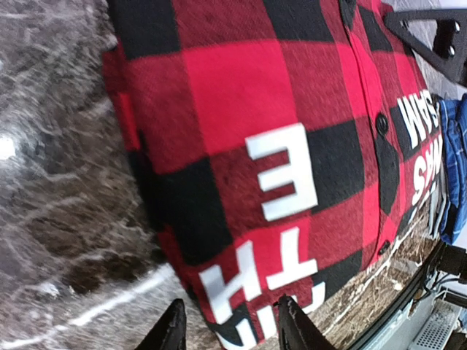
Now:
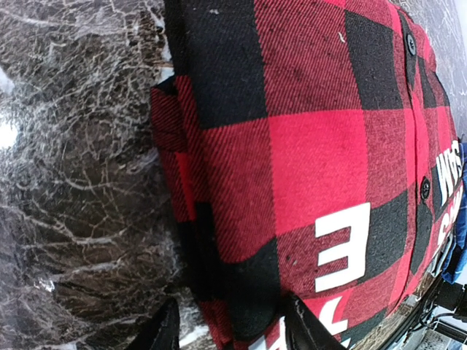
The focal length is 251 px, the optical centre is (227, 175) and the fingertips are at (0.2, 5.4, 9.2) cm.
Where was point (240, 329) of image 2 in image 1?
[189, 253]
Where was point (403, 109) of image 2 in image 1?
[335, 43]
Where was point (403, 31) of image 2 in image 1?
out of view
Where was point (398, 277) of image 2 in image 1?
[366, 214]
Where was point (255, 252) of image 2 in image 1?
[186, 167]
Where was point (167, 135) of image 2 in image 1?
[111, 80]
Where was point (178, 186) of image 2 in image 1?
[123, 121]
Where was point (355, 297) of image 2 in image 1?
[316, 231]
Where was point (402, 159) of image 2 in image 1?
[340, 88]
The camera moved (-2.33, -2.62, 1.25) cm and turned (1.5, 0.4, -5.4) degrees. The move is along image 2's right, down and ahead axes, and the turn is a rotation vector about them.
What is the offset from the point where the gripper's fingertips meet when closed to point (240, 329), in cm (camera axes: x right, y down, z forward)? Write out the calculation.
Match in image 1: (189, 253)
Lens distortion: too large to triangulate
Depth ~ 8.0 cm
Right of the camera ~ 0.5 cm
Down from the camera ~ 5.6 cm
Offset = (right, down, depth) - fingertips = (0.5, 5.6, 8.0) - (0.2, 5.4, 9.2) = (0.3, 0.2, -1.2) cm
If I closed now, would that point be between the fingertips? yes
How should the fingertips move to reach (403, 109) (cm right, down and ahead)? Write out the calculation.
Match in image 1: (335, 43)
Lens distortion: too large to triangulate
Depth ~ 9.4 cm
Right of the camera ~ 8.2 cm
Down from the camera ~ -3.1 cm
Offset = (right, down, depth) - fingertips = (8.2, -3.1, 9.4) - (0.2, 5.4, 9.2) = (8.0, -8.5, 0.2) cm
If I closed now, would that point be between the fingertips? no
